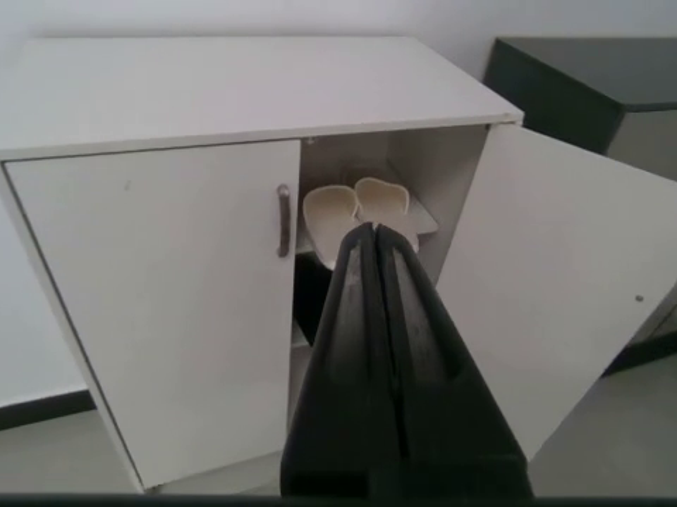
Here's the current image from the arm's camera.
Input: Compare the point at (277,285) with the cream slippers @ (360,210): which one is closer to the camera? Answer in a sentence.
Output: The point at (277,285) is in front.
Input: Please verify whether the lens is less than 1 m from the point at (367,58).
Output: Yes.
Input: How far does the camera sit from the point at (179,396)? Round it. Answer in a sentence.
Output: That's 0.50 m.
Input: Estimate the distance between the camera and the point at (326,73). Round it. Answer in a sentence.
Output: The point at (326,73) sits about 0.42 m away.
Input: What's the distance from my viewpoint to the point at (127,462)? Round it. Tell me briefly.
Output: Around 0.55 m.
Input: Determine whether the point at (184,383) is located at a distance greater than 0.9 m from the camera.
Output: No.
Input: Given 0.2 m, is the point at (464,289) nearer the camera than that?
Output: No.
